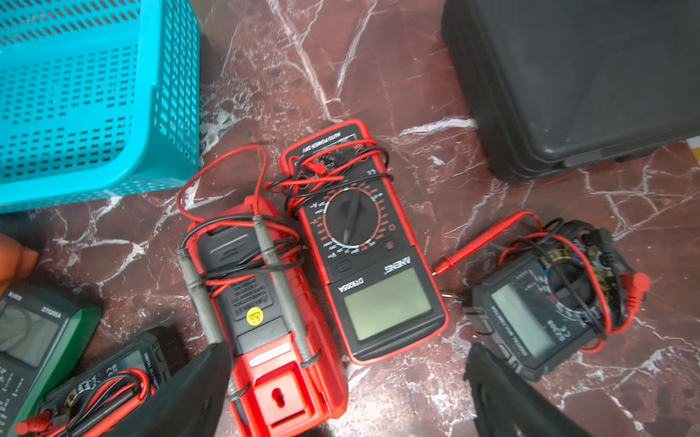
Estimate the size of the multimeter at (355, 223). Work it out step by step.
Actual span ≈ 18.5 cm
Edge pixels: (317, 134), (408, 349)
Span in the image = √((408 - 317)² + (349 - 134)²) = 233 px
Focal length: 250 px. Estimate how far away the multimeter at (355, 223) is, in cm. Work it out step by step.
Distance from the camera = focal length · actual span / span in the image = 250 · 18.5 / 233 = 19.8 cm
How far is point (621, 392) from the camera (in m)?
0.198
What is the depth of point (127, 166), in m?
0.155
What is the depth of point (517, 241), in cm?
20.8
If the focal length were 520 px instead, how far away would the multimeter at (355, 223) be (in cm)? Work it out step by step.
Distance from the camera = focal length · actual span / span in the image = 520 · 18.5 / 233 = 41.3 cm
